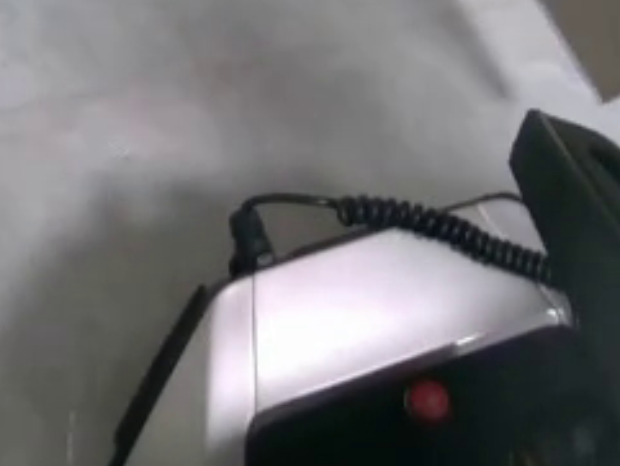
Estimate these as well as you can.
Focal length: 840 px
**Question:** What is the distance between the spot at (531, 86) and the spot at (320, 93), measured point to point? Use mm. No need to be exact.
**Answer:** 236 millimeters

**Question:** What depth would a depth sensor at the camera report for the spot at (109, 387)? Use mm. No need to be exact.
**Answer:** 781 millimeters

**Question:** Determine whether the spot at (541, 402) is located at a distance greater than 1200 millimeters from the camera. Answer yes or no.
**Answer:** no

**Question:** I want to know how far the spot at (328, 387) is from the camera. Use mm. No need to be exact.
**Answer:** 575 millimeters

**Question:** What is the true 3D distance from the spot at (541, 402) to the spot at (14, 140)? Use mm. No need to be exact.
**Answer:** 522 millimeters

